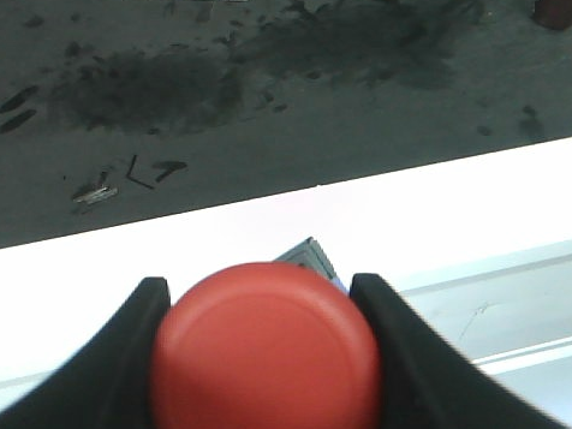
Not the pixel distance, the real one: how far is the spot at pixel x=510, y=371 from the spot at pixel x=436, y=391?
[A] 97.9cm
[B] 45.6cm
B
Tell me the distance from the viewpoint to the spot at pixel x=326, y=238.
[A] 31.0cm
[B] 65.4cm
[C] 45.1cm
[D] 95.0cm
A
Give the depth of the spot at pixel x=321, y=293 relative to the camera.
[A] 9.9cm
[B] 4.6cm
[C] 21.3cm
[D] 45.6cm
A
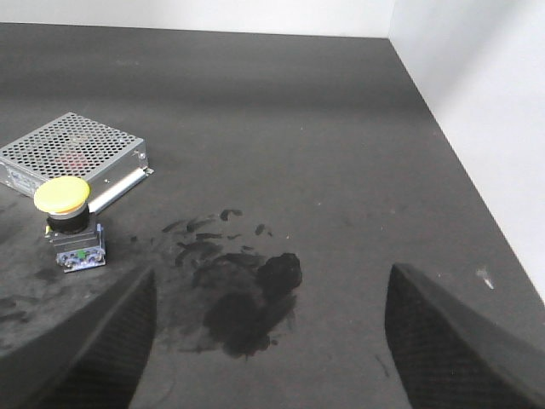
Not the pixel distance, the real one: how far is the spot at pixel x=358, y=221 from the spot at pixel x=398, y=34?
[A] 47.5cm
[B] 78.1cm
A
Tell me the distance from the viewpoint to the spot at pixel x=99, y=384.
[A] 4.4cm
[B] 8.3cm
B
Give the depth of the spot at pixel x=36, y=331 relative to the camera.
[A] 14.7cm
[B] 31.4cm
B
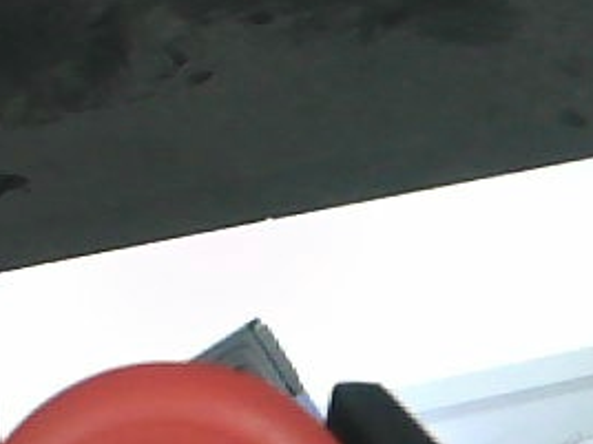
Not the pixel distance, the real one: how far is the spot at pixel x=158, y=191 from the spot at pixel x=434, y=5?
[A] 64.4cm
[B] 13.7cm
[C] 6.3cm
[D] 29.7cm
B
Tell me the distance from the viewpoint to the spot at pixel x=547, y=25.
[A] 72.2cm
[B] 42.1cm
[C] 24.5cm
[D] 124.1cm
B
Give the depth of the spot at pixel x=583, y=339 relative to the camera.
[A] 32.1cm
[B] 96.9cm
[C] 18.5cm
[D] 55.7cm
A
